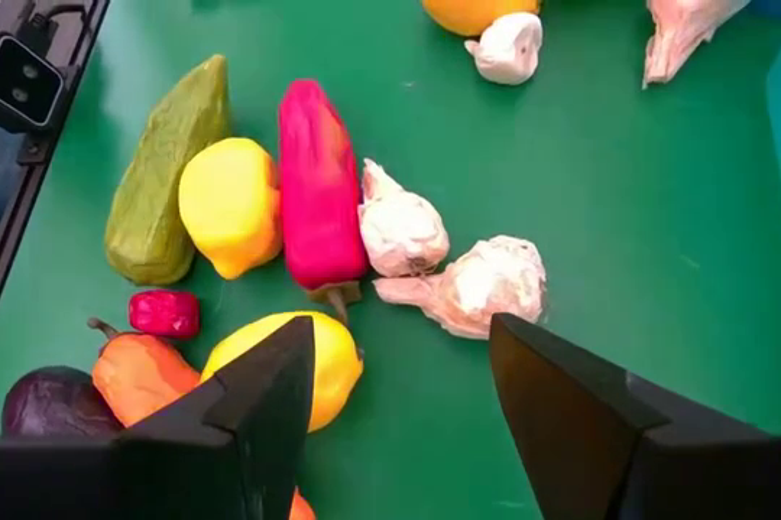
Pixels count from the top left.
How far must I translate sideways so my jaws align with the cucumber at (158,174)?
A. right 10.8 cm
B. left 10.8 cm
B
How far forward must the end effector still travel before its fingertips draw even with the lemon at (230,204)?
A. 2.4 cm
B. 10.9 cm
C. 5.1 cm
B
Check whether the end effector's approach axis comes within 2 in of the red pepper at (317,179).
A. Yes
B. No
A
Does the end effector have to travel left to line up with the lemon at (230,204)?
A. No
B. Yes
B
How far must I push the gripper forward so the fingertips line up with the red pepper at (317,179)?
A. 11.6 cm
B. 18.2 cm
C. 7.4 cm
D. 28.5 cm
A
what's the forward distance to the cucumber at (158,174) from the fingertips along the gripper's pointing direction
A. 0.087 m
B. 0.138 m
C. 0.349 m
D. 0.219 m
B
